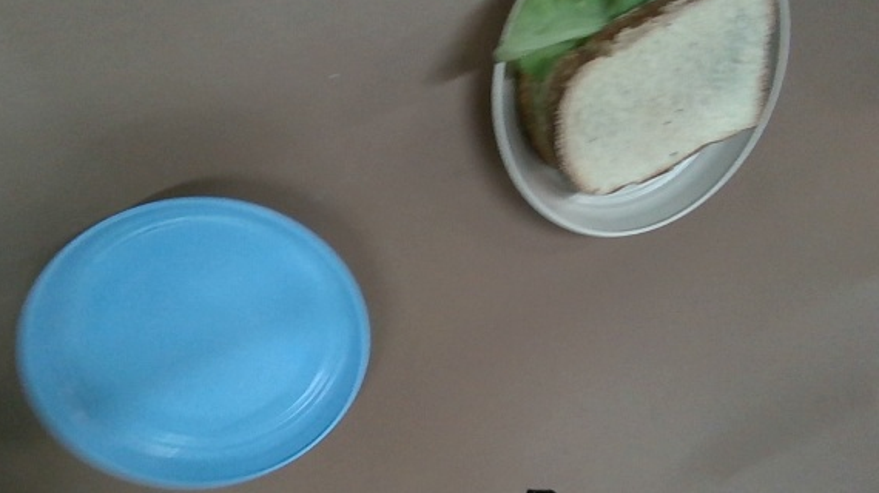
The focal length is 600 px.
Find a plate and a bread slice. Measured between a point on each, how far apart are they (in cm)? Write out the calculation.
Plate: pixel (191, 347), depth ≈ 37.6 cm
Bread slice: pixel (671, 79), depth ≈ 34.6 cm
Offset across the image ≈ 33.0 cm
Depth offset = 37.6 - 34.6 = 3.0 cm
Straight-line distance = sqrt(offset across the image^2 + depth offset^2) = sqrt(33.0^2 + 3.0^2) = 33.1 cm
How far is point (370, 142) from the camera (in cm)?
36.2
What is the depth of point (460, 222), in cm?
39.8
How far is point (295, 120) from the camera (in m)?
0.345
